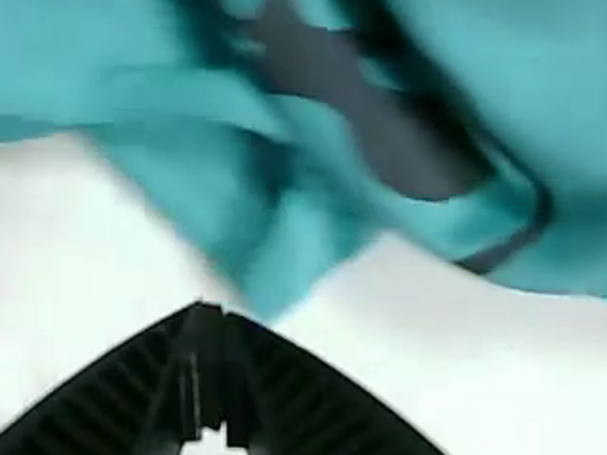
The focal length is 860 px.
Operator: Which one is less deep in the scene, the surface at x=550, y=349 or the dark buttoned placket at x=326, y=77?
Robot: The dark buttoned placket at x=326, y=77.
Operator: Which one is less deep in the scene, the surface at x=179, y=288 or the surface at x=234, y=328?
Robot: The surface at x=234, y=328.
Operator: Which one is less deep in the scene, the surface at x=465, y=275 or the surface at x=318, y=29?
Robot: The surface at x=318, y=29.
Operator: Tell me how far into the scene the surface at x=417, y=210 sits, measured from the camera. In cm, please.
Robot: 19.3 cm.
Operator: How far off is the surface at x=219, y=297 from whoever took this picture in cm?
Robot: 21.3 cm.
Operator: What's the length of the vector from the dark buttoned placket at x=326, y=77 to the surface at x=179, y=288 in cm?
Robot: 6.5 cm.
